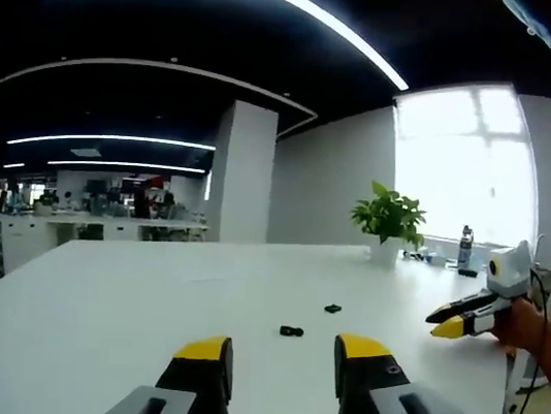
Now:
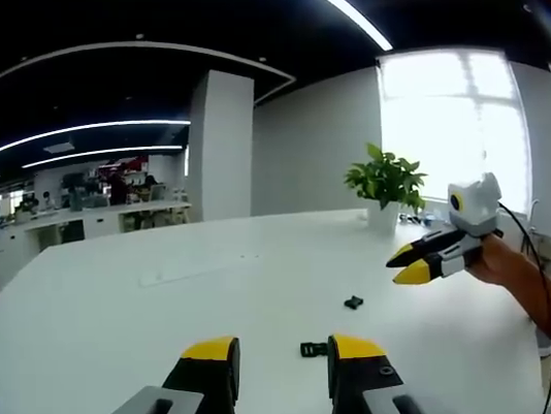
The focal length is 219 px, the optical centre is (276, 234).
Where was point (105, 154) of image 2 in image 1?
[130, 167]
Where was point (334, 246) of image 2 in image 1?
[331, 271]
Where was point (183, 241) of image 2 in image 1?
[200, 254]
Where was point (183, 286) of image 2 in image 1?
[197, 284]
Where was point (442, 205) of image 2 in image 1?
[444, 244]
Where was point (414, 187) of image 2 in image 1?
[413, 223]
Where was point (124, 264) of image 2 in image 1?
[148, 264]
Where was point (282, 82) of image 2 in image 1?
[304, 117]
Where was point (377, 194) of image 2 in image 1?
[377, 230]
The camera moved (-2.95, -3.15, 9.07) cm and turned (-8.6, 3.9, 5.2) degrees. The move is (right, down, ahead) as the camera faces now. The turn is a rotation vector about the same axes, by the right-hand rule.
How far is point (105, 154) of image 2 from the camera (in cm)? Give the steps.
In image 1: (130, 167)
Lens distortion: too large to triangulate
Estimated depth ≈ 381.5 cm
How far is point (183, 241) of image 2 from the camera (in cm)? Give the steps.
In image 1: (200, 254)
Lens distortion: too large to triangulate
Estimated depth ≈ 61.5 cm
